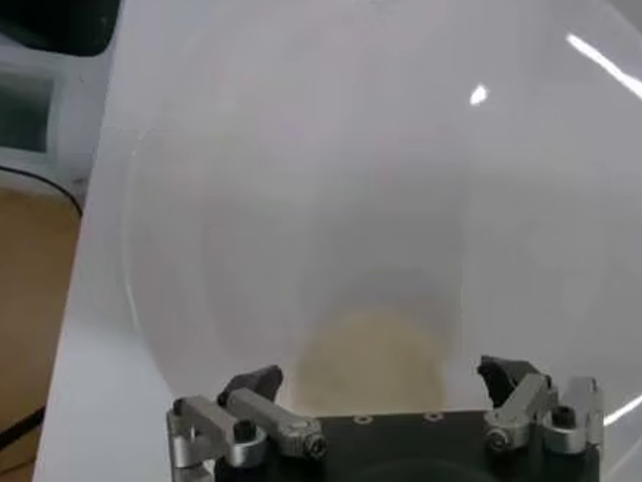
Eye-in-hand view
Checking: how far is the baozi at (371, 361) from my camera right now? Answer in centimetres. 24.7
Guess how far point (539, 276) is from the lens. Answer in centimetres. 25.3
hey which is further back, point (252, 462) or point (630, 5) point (630, 5)
